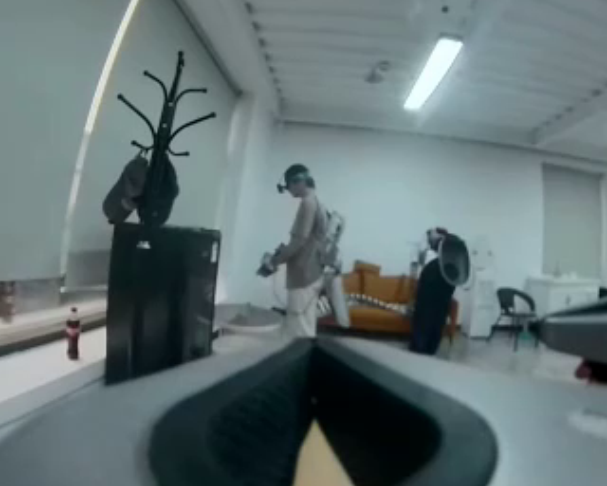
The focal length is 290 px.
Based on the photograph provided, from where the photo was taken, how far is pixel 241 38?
5.985ft

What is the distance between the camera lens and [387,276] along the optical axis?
338.7 centimetres

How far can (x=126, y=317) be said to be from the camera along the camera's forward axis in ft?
3.398

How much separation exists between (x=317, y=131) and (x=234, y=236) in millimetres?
1817

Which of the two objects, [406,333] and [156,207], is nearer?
[156,207]

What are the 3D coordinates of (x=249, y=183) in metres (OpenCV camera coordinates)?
(-0.547, -0.599, 2.810)

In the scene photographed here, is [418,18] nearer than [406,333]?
Yes

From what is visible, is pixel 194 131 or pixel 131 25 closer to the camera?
pixel 131 25

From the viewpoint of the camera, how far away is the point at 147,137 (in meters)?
1.452

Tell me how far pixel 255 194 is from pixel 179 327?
2.130 meters

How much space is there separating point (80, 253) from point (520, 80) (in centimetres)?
369.3

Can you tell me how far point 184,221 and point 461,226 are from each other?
126.02 inches

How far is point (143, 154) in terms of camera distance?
950 mm

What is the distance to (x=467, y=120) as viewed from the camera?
10.314ft

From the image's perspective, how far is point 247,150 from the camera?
8.570ft

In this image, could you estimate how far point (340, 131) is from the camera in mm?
3461

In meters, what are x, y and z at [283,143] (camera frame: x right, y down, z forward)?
(-0.253, -1.271, 3.494)

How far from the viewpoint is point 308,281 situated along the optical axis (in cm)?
203.8

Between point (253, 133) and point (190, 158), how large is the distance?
95.3 centimetres

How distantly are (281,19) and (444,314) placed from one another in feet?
9.296

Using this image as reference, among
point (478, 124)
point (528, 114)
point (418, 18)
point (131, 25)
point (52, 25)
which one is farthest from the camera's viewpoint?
point (478, 124)

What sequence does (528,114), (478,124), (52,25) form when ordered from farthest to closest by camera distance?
(478,124), (528,114), (52,25)

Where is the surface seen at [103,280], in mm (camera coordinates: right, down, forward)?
(-1029, 221, 1315)
